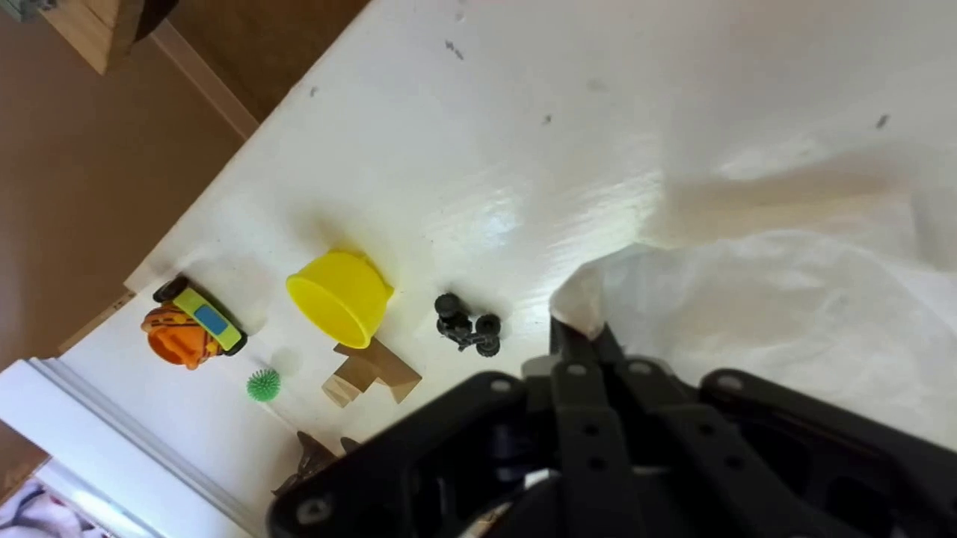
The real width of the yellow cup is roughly 5.3 cm.
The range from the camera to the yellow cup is 30.1 cm.
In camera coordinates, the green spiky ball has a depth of 65.7 cm.
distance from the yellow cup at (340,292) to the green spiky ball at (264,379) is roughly 41.7 cm
